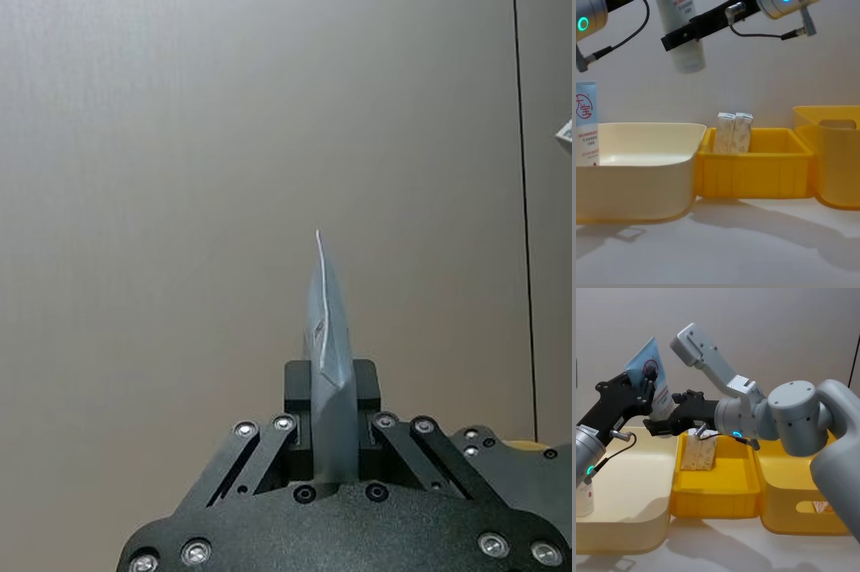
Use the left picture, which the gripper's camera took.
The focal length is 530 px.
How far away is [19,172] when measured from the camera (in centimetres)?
37.7

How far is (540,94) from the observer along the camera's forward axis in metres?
0.601

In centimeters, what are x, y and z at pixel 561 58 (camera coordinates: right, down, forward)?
(33.5, -27.6, 61.3)

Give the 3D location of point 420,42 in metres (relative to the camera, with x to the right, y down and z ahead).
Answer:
(0.137, -0.250, 0.527)

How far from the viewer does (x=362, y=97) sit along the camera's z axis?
0.499 metres

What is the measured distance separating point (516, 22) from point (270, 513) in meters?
0.643

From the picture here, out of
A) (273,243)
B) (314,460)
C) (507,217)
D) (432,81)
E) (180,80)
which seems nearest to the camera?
(314,460)

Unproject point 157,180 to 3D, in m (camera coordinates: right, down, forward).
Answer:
(-0.101, -0.083, 0.418)

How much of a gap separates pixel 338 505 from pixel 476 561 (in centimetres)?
3.0

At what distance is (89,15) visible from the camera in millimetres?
393

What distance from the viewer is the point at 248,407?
0.457m

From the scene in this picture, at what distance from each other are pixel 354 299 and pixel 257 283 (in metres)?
0.100

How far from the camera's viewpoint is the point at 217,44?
436mm

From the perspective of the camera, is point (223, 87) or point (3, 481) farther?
point (223, 87)

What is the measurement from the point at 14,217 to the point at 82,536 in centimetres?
24.1

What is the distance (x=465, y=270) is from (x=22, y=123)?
17.07 inches

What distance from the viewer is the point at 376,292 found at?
1.678 ft

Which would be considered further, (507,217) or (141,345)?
(507,217)

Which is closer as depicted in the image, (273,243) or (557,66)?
(273,243)

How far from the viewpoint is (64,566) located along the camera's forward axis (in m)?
0.399

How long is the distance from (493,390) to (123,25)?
51.3cm

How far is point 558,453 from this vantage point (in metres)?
0.195

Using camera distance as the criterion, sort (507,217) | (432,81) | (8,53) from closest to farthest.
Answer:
(8,53) < (432,81) < (507,217)
